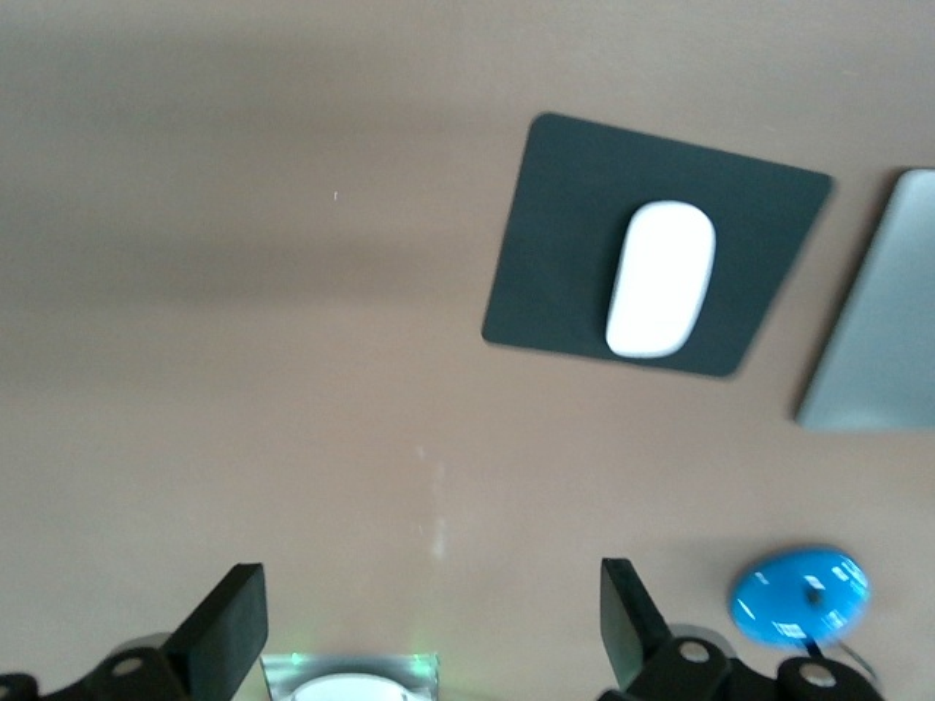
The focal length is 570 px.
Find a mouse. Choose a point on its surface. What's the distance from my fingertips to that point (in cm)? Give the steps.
Where the fingertips would meet: pixel (436, 570), depth ≈ 16.4 cm
Mouse: pixel (666, 254), depth ≈ 36.7 cm
Forward = object depth − fingertip depth = 36.7 − 16.4 = 20.3 cm
Right of the fingertips ≈ 13.7 cm
Down from the fingertips ≈ -12.9 cm
Total distance = √(forward² + right² + down²) = √(20.3² + 13.7² + (-12.9)²) = 27.7 cm
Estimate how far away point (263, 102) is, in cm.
32.5
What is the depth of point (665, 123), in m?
0.343
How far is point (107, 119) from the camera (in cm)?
32.4
